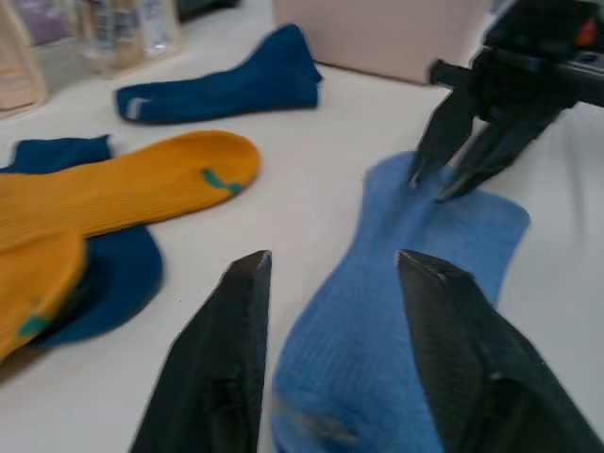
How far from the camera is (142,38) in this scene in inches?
16.44

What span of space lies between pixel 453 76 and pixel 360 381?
0.167 meters

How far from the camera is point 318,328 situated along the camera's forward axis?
17.8 cm

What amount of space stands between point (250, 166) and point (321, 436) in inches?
7.23

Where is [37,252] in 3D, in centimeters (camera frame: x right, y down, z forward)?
(-13.5, 1.3, 18.7)

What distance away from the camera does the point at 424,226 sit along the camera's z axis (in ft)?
0.743

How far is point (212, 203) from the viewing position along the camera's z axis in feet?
0.831

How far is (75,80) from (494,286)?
454 mm

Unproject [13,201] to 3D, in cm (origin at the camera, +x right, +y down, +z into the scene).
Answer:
(-19.2, -1.7, 24.4)

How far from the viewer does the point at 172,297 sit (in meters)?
0.205

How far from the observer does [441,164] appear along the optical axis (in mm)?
179

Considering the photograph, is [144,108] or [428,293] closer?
[428,293]

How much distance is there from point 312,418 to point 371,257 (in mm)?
93

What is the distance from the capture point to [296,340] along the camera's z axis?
0.573 ft

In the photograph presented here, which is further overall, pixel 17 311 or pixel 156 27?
pixel 156 27

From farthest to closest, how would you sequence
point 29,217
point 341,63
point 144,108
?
point 341,63 > point 144,108 > point 29,217

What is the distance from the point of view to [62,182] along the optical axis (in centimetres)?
25.5

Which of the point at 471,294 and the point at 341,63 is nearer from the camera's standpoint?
the point at 471,294

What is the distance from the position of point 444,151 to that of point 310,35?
29.5 cm

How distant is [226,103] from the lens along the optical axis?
1.113 feet

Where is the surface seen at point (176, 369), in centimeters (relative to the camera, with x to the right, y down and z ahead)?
(-2.1, 2.3, 6.0)

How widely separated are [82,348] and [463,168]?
20.4 cm

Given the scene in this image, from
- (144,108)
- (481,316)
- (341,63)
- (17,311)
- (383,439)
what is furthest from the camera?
(341,63)
